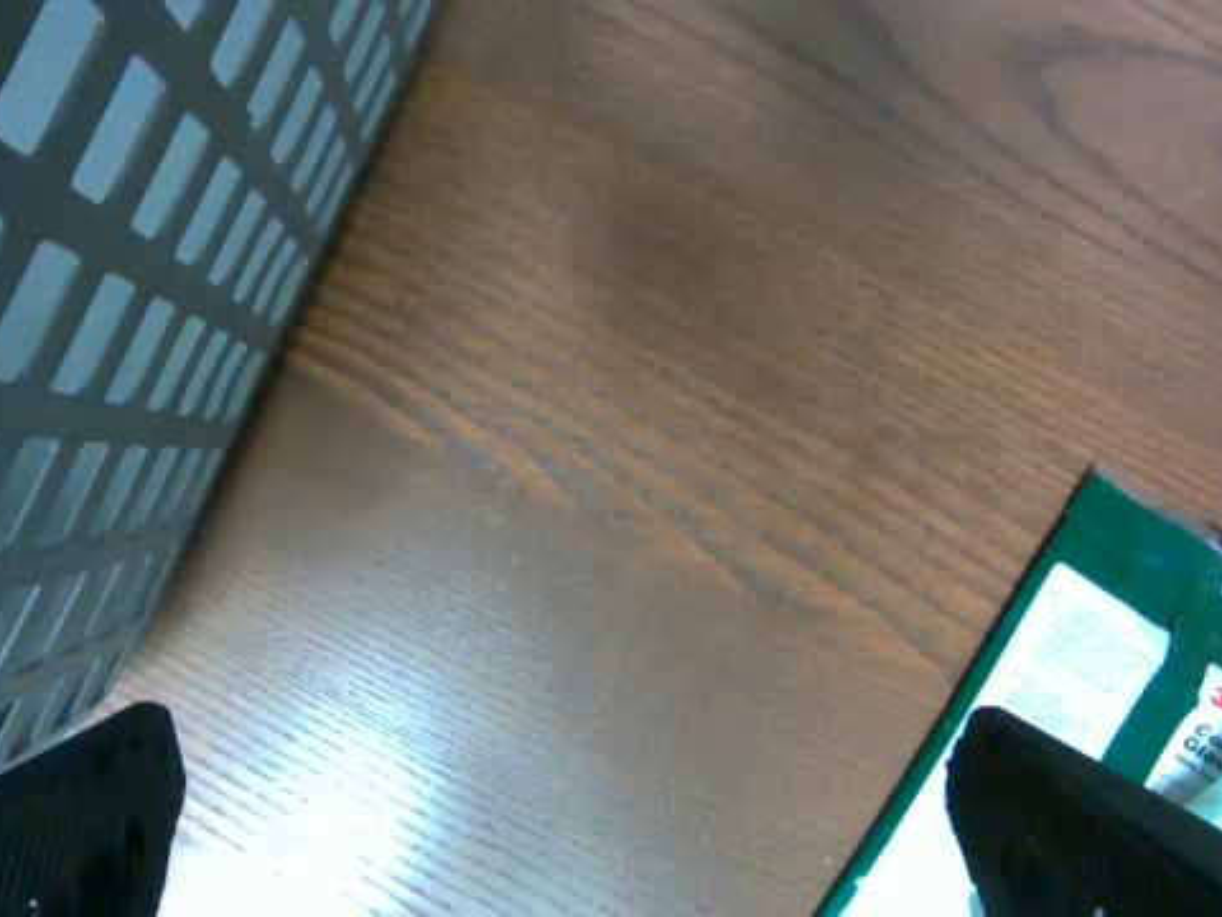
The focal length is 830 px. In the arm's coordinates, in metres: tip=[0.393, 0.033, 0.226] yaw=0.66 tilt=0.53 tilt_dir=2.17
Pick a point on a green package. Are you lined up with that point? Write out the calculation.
Green package: pixel (1159, 653)
Spot straight below the gripper: (534, 590)
Gap right in the picture ~ 0.246 m
Gap up in the picture ~ -0.022 m
Picture right, in the arm's axes = (cos(yaw), sin(yaw)) = (cos(0.66), sin(0.66)) = (0.790, 0.613)
Picture up, in the arm's axes = (-sin(yaw), cos(yaw)) = (-0.613, 0.790)
Move = gap right * picture right + gap up * picture up = 0.246 * (0.790, 0.613) + (-0.022) * (-0.613, 0.790) = (0.208, 0.133) m
Goal = tip + move = (0.393, 0.033) + (0.208, 0.133) = (0.601, 0.166) m
Length of the move = sqrt(0.208**2 + 0.133**2) = 0.247 m
Lined up (within 0.02 m)? 0.247 >= 0.02, so no
